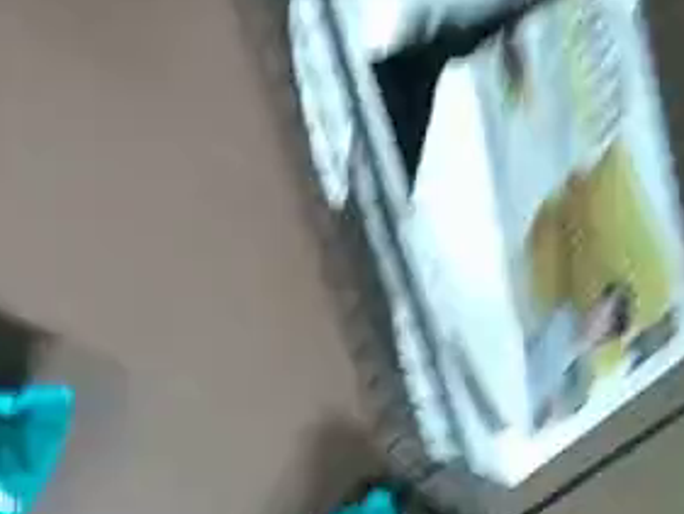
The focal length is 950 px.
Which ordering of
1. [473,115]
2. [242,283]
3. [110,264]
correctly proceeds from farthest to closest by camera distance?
[242,283], [110,264], [473,115]

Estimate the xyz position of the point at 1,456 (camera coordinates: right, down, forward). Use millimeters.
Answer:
(-90, 52, 235)

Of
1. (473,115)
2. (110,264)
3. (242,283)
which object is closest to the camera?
(473,115)

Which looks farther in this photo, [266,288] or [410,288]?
[266,288]

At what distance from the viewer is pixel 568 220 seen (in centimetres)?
29.5

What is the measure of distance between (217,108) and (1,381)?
0.106 meters

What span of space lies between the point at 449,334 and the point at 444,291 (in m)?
0.015

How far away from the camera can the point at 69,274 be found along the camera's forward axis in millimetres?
274

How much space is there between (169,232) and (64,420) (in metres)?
0.068

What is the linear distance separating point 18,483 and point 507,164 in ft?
0.515

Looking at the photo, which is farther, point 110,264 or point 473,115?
point 110,264

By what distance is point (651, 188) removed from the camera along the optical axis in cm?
32.3

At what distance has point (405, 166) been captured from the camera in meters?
0.271

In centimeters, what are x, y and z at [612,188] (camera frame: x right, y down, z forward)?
(8.0, -1.9, 30.9)

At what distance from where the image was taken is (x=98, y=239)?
0.278 metres

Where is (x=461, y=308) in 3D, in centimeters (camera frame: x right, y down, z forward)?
(3.3, 1.5, 28.0)

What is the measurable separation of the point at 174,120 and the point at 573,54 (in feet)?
0.379

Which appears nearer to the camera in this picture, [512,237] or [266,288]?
[512,237]

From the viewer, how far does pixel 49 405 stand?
253mm

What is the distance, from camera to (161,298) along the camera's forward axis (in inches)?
11.43

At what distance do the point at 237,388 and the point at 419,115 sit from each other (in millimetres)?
106

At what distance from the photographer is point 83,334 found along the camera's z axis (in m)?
0.278

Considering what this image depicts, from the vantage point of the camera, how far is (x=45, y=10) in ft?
0.865
